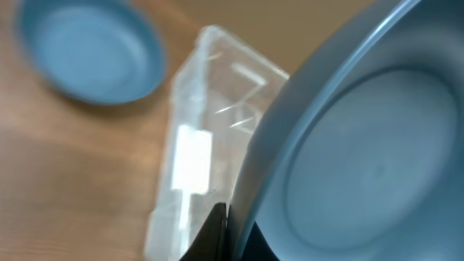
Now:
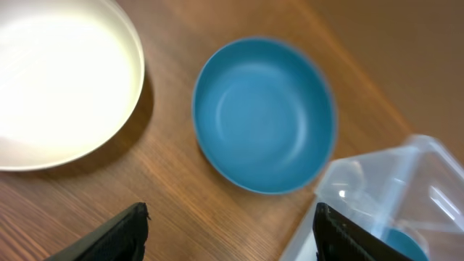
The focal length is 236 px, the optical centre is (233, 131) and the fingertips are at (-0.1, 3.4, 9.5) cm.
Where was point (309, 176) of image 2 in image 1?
[156, 83]
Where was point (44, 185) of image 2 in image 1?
out of view
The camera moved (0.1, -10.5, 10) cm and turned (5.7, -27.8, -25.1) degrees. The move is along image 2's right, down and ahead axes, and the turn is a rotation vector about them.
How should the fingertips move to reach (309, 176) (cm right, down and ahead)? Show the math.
Match in image 1: (156, 83)
Lens distortion: small
Corrected for the turn = (156, 83) rotated by (-5.7, 27.8, 25.1) degrees = (292, 105)
Parallax in y = 105 - 176 = -71 px
Pixels from centre = 105 - 131 = -26 px
Depth = (focal length * move down - pixels from centre * move ahead) / parallax = (236 * (-10.5) - (-26) * 10) / (-71) = (-2478 - (-260)) / (-71) = -2218 / (-71) = 31.2 cm
Right of the camera = (x - centre x) * depth / focal length = (309 - 233) * 31.2 / 236 = 10.0 cm
Down from the camera = (y - centre y) * depth / focal length = (176 - 131) * 31.2 / 236 = 5.9 cm
From the fingertips = (right, down, depth) - fingertips = (10.0, 5.9, 31.2) - (-0.1, 3.4, 9.5) = (10.1, 2.5, 21.7) cm
Between the fingers? no
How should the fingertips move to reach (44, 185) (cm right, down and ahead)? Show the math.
Match in image 1: out of view, so can't triangulate
Estimated depth ≈ 25.0 cm
Right of the camera ≈ -20.3 cm
Down from the camera ≈ 5.9 cm
From the fingertips = (right, down, depth) - fingertips = (-20.3, 5.9, 25.0) - (-0.1, 3.4, 9.5) = (-20.2, 2.5, 15.5) cm
Between the fingers? no
